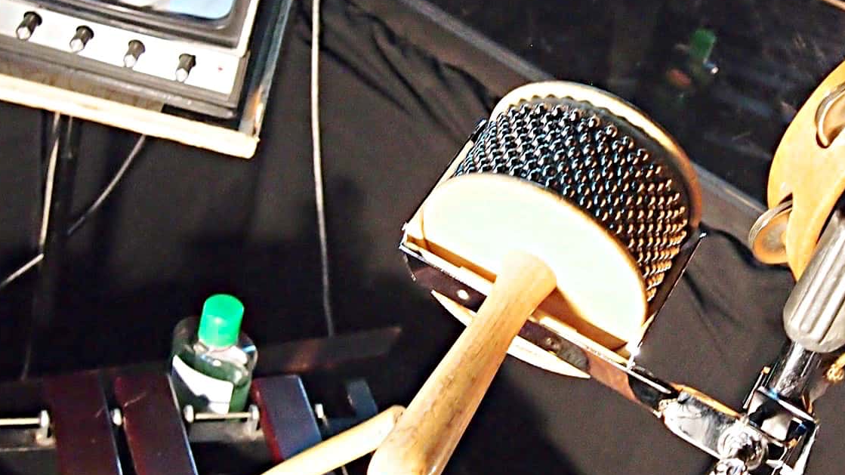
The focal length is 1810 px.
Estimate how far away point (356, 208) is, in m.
1.800
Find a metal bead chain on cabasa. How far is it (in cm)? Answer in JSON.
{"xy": [593, 174], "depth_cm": 95.8}
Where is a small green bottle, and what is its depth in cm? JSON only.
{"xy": [213, 357], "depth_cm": 141.3}
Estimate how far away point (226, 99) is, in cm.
139.2
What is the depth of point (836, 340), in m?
0.921
